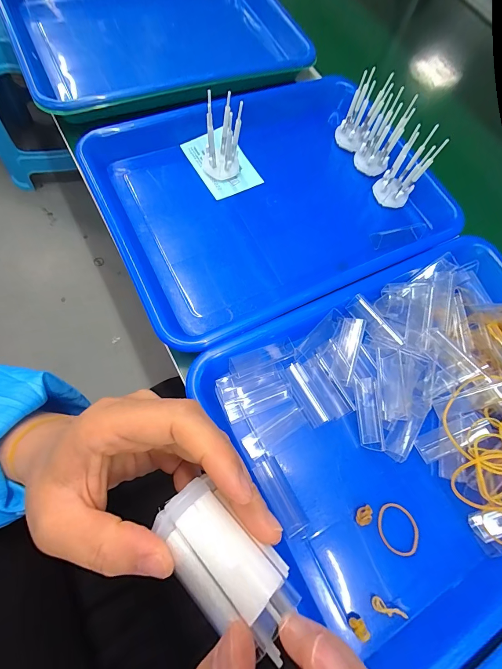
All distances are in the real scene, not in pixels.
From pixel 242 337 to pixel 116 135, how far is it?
24.4cm

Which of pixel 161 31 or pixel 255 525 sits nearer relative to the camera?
pixel 255 525

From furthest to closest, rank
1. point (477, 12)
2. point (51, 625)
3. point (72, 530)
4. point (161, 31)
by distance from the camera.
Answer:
point (477, 12)
point (161, 31)
point (51, 625)
point (72, 530)

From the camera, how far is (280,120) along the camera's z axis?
0.36m

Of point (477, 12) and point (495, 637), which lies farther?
point (477, 12)

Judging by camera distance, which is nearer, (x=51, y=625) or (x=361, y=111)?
(x=51, y=625)

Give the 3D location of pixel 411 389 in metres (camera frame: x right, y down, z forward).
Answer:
(0.134, 0.046, 0.260)

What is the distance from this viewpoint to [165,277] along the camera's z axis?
284 millimetres

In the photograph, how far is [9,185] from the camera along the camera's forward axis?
1270mm

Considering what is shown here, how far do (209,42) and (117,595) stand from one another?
2.412 feet

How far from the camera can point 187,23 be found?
48.4cm

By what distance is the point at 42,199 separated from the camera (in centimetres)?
124.0

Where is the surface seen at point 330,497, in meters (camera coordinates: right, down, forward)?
(0.060, 0.123, 0.235)

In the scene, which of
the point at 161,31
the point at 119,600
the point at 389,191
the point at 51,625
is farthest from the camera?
the point at 161,31

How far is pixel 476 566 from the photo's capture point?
0.747ft

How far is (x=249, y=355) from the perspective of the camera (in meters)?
0.25

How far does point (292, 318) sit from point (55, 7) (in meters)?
0.55

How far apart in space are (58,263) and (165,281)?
1.18 m

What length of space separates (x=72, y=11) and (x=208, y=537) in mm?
655

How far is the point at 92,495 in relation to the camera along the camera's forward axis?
0.465 feet

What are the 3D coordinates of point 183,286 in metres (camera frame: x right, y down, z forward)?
(-0.062, -0.044, 0.284)

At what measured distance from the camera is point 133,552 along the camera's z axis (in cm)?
12.4

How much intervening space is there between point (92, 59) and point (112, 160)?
369 mm
